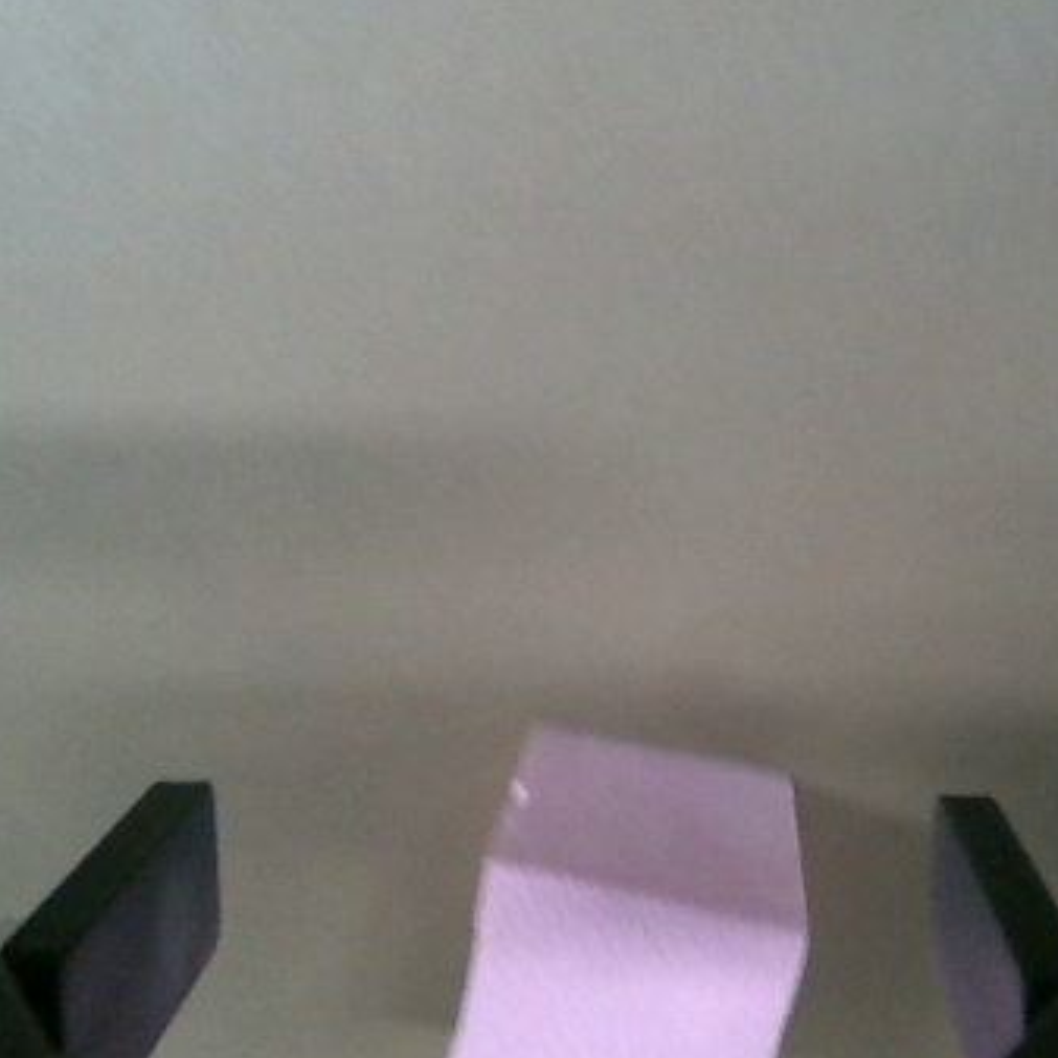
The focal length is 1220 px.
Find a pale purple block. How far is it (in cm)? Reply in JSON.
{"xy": [638, 902], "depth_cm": 21.9}
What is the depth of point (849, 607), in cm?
27.2
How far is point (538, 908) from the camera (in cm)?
22.0
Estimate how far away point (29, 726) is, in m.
0.291
